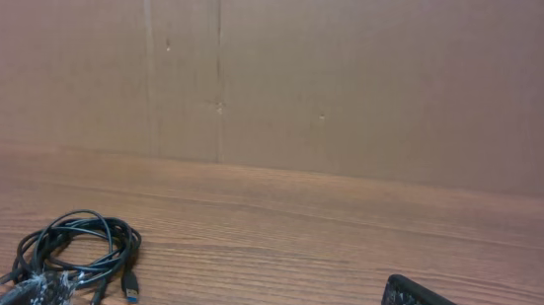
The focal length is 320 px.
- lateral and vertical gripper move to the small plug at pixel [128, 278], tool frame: Left by 11 cm; down by 18 cm.
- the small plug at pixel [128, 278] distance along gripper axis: 20 cm.
